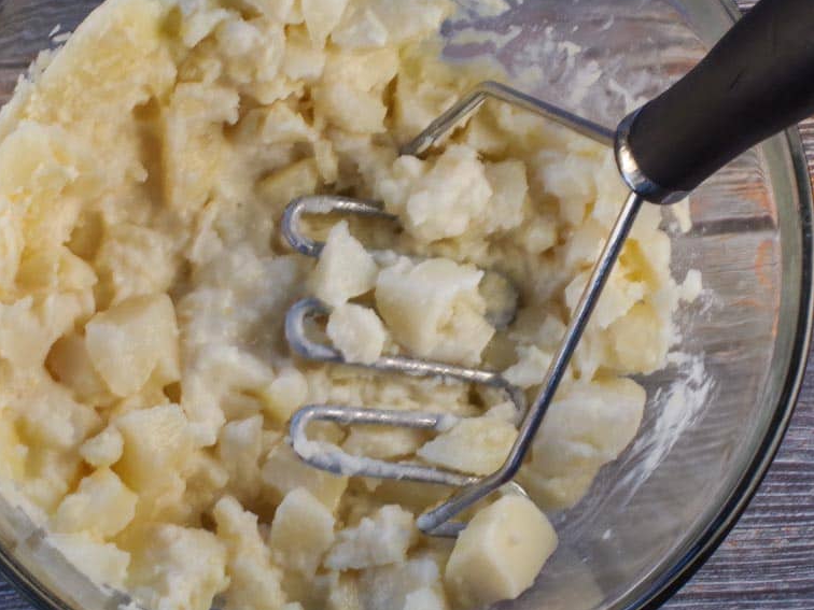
Operator: The metal shaft at column 549, row 382 — depth? Write numbers in words.
Robot: Thirty-nine centimetres
Operator: Let me know whether the spot at column 188, row 53 is farther from the camera than 30 centimetres. Return a boolean.
Robot: True
Operator: Where along the depth axis is the spot at column 350, row 511, counting from the camera? Write numbers in words.
Robot: Forty-two centimetres
Operator: What's the camera's distance to the spot at column 27, row 70? Write numbers in words.
Robot: Forty-one centimetres
Operator: How far apart are the metal shaft at column 549, row 382 and the spot at column 188, row 53 in real space, point to point? Write numbers in words.
Robot: Thirteen centimetres
Operator: How far would I have to move to get from the spot at column 27, row 70 to the spot at column 350, row 511 in a straight line? Write numbers in words.
Robot: Fifteen centimetres
Operator: is the camera less than 70 centimetres away from the spot at column 657, row 143
Return a boolean.
Robot: True
